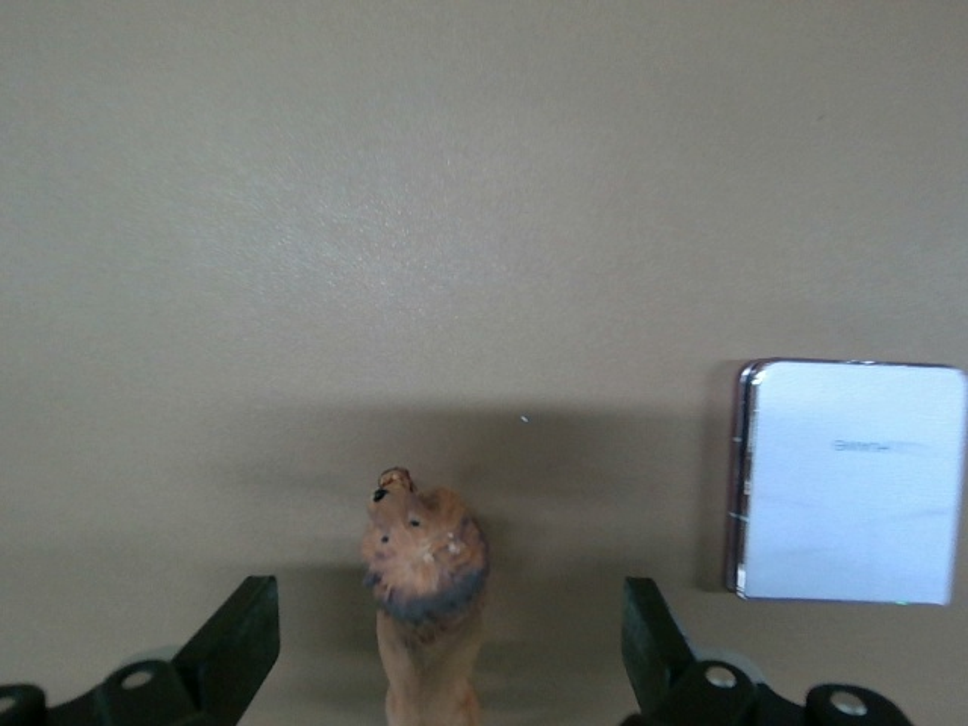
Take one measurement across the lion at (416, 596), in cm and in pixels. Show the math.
True span ≈ 2.9 cm
Endpoints: (374, 596), (484, 596)
Span in pixels = 484 - 374 = 110 px
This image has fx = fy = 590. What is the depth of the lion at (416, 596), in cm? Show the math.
Depth = focal length × true span / span in pixels = 590 × 2.9 / 110 = 15.6 cm
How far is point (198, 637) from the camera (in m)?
0.12
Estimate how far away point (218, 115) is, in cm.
19.6
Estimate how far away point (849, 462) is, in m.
0.20
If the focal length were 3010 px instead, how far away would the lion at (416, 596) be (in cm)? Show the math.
Depth = focal length × true span / span in pixels = 3010 × 2.9 / 110 = 79.4 cm
